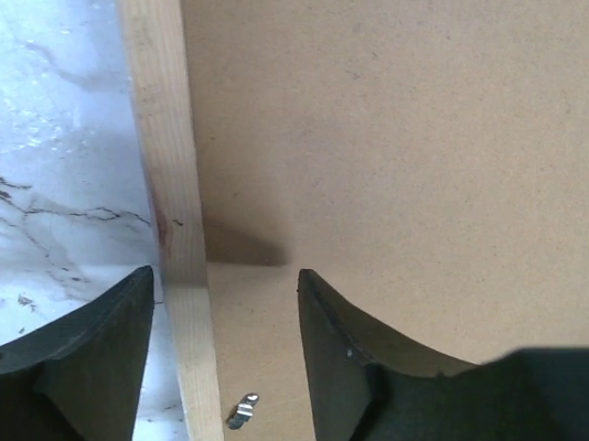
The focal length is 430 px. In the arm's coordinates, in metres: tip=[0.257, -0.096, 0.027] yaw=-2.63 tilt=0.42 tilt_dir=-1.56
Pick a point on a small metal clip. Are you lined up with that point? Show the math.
Small metal clip: pixel (243, 411)
Spot straight below the gripper: (218, 255)
Gap right in the picture ≈ 0.009 m
Gap up in the picture ≈ -0.094 m
Picture right, in the arm's axes = (cos(yaw), sin(yaw)) = (cos(-2.63), sin(-2.63)) = (-0.872, -0.490)
Picture up, in the arm's axes = (-sin(yaw), cos(yaw)) = (0.490, -0.872)
Move = gap right * picture right + gap up * picture up = 0.009 * (-0.872, -0.490) + (-0.094) * (0.490, -0.872) = (-0.054, 0.078) m
Target = tip + move = (0.257, -0.096) + (-0.054, 0.078) = (0.203, -0.018) m
Length of the move = sqrt((-0.054)^2 + 0.078^2) = 0.095 m
Lined up (within 0.02 m)? 0.095 >= 0.02, so no
